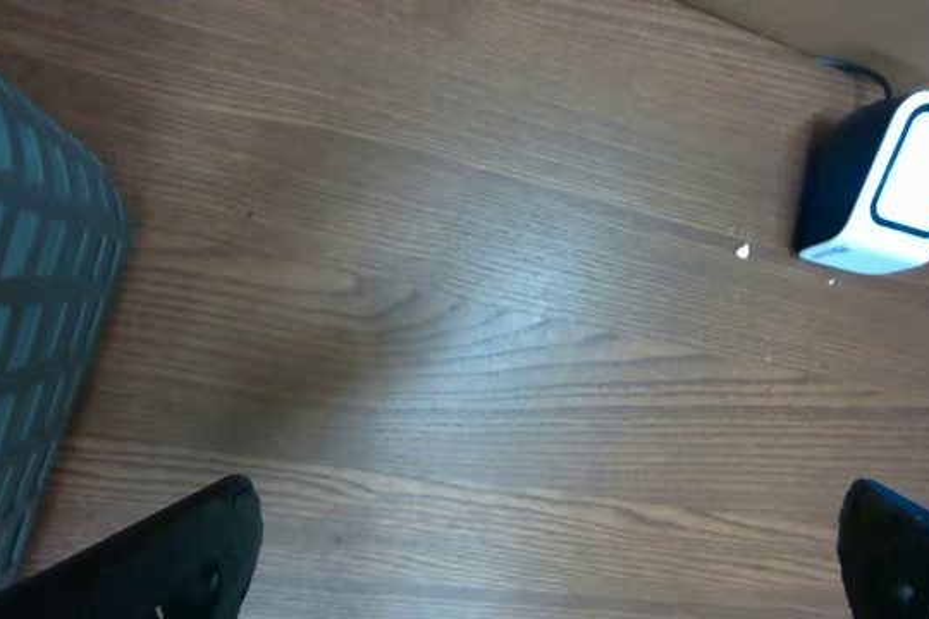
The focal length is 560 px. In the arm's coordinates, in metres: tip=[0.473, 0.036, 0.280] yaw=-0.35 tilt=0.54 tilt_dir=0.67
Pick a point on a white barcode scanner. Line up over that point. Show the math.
White barcode scanner: at (893, 169)
Going straight down, the gripper lands at: (410, 362)
Error right in the picture ≈ 0.318 m
Error up in the picture ≈ 0.135 m
Picture right, in the arm's axes = (cos(yaw), sin(yaw)) = (cos(-0.35), sin(-0.35)) = (0.939, -0.343)
Picture up, in the arm's axes = (-sin(yaw), cos(yaw)) = (0.343, 0.939)
Move = error right × picture right + error up × picture up = 0.318 × (0.939, -0.343) + 0.135 × (0.343, 0.939) = (0.345, 0.018) m
New position = tip + move = (0.473, 0.036) + (0.345, 0.018) = (0.818, 0.054) m
Length of the move = √(0.345² + 0.018²) = 0.345 m
Already lined up (within 0.02 m)? 0.345 ≥ 0.02, so no
